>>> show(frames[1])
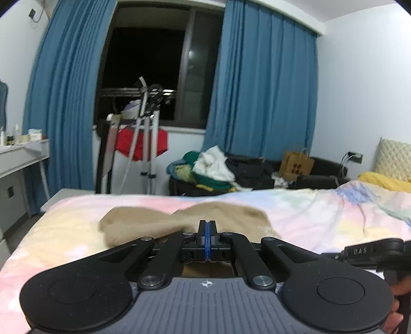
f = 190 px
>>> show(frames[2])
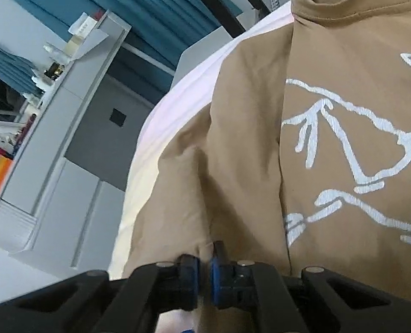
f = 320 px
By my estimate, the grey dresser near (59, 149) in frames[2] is 1.13 m from the camera.
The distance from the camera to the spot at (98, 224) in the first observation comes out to 0.41 m.
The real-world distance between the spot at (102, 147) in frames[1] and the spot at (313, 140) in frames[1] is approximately 2.24 m.
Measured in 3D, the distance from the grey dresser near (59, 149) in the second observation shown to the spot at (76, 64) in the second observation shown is 0.44 m.
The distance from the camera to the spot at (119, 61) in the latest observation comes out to 1.83 m.
